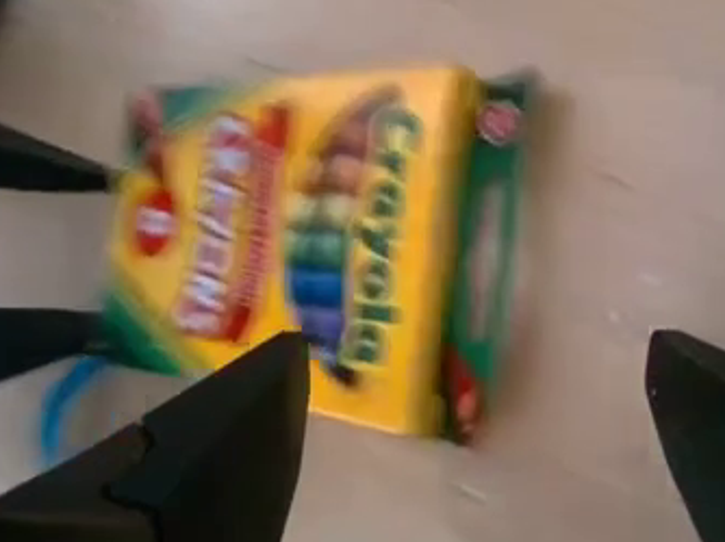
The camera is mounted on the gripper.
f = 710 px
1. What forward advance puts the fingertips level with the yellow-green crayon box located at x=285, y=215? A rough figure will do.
Approx. 5 cm.
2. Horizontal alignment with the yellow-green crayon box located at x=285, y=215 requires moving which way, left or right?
Easy: left.
